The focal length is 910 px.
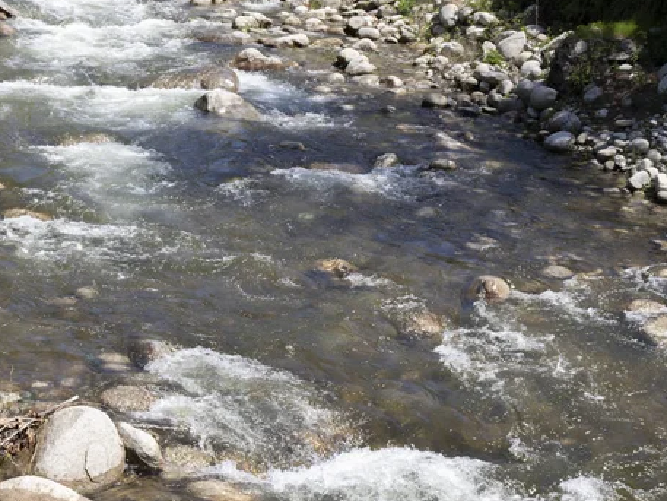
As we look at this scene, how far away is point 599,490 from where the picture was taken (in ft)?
19.2

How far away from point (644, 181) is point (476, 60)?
4823mm

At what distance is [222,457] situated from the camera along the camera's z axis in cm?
575

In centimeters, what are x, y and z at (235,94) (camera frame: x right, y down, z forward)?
(-140, -223, 1289)

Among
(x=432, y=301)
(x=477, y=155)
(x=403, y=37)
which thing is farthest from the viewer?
(x=403, y=37)

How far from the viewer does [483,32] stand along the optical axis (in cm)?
1540

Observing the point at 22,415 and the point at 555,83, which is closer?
the point at 22,415

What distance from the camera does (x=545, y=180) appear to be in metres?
11.1

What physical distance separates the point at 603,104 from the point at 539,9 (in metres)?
3.75

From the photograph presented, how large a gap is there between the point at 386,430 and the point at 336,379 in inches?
26.6

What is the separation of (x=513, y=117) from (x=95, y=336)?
25.8 ft

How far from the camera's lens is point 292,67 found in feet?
47.9

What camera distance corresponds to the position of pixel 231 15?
55.7 ft

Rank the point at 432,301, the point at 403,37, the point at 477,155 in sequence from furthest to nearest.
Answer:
the point at 403,37 → the point at 477,155 → the point at 432,301

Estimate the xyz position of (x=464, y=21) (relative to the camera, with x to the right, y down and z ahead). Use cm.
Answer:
(232, -404, 1597)

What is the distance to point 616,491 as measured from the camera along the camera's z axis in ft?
19.2

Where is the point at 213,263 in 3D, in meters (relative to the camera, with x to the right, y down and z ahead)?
(-1.10, 0.12, 8.33)

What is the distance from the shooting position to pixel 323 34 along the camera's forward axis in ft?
54.5

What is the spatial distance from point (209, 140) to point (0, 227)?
346cm

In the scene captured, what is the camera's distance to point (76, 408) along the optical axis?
5.52 meters

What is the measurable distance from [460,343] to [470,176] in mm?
4009

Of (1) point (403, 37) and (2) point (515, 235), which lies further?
(1) point (403, 37)

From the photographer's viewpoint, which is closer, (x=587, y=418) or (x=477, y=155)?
(x=587, y=418)
